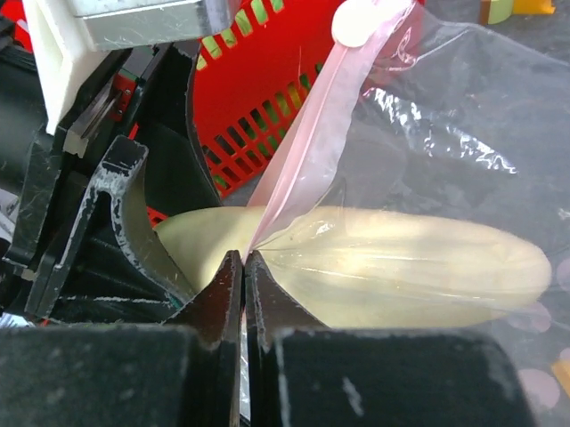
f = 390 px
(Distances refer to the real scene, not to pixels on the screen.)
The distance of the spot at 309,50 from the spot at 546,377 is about 322 mm.
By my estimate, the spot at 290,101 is 402 mm from the camera.
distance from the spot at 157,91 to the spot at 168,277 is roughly 88 mm
